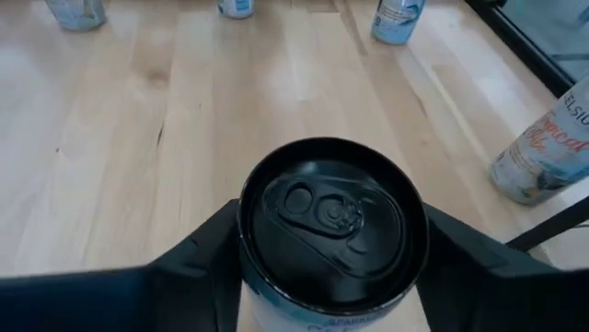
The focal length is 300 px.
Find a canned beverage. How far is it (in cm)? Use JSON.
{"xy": [332, 220], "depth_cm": 9.0}
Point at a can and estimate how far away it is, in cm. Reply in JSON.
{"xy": [543, 162], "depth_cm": 24.5}
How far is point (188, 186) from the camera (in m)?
0.261
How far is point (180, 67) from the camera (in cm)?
34.9
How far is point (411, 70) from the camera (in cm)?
38.6
